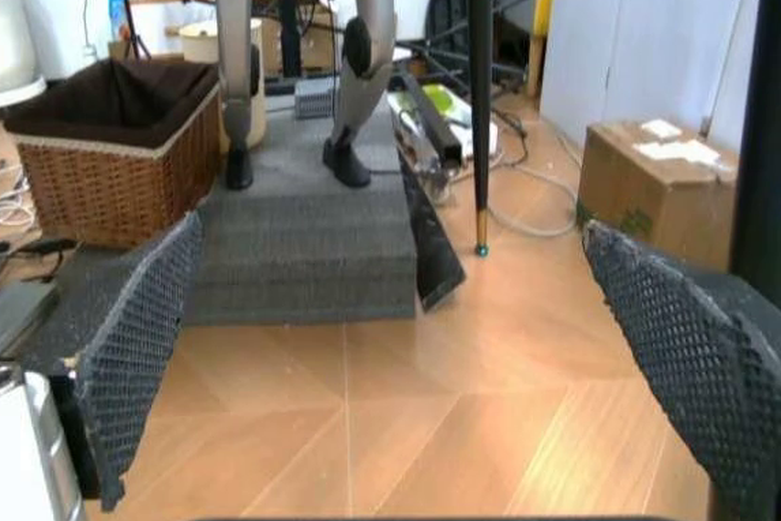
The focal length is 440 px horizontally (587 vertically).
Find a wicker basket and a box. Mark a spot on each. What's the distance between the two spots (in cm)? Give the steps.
Wicker basket: pixel (100, 192), depth ≈ 88.6 cm
Box: pixel (657, 184), depth ≈ 83.6 cm
Gap in the image plane ≈ 109.4 cm
Depth gap = 88.6 - 83.6 = 5.0 cm
Distance = √(gap in the image plane² + depth gap²) = √(109.4² + 5.0²) = 109.5 cm
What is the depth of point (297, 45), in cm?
174.7
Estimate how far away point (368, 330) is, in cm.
87.6
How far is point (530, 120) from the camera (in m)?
1.627
